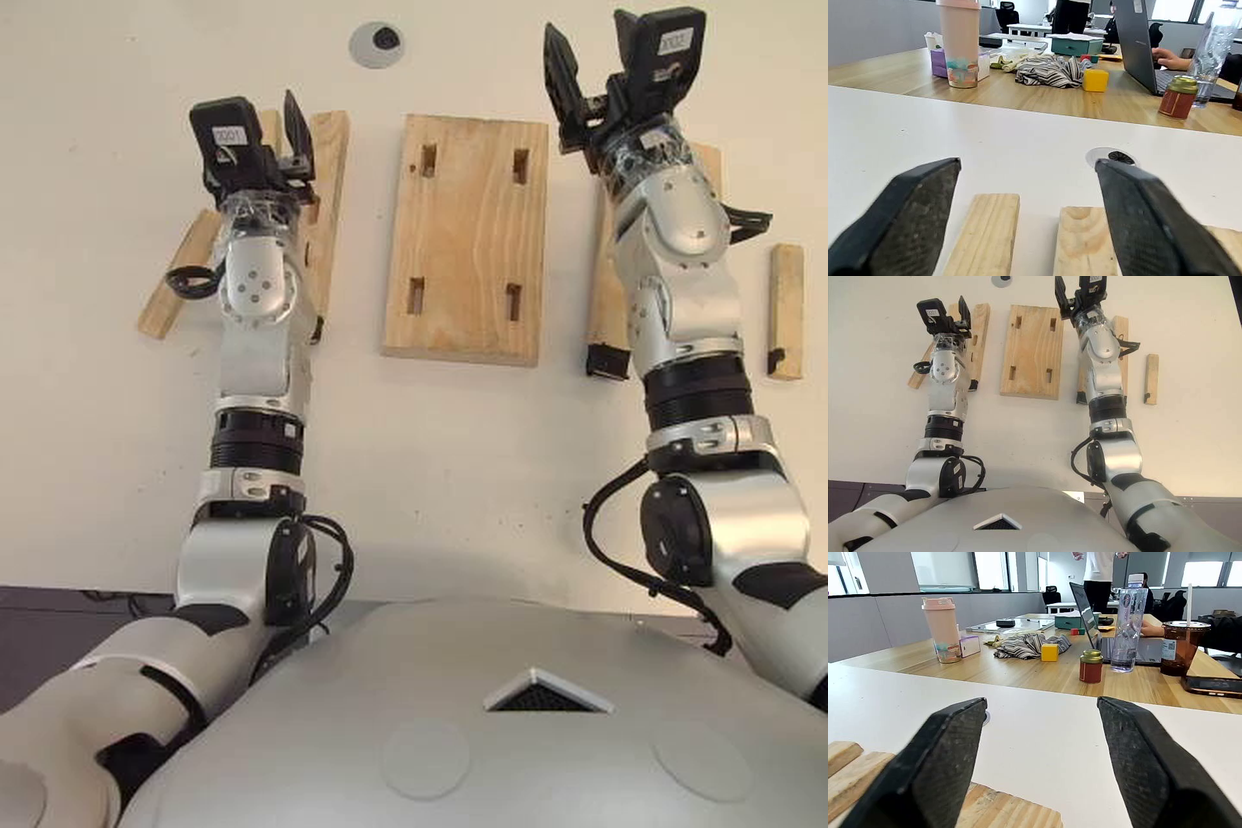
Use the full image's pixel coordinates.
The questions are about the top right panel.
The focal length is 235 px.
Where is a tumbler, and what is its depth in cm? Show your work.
Pixel: (959, 37)
Edges: (943, 40), (978, 34)
Apparent size = sqrt((978 - 943)**2 + (40 - 34)**2) = 36 px
Physical size ~ 7.5 cm
Depth = focal length * physical size / apparent size = 235 * 7.5 / 36 = 49.0 cm
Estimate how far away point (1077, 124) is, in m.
0.367
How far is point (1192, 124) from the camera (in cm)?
43.2
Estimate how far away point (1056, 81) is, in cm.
59.0
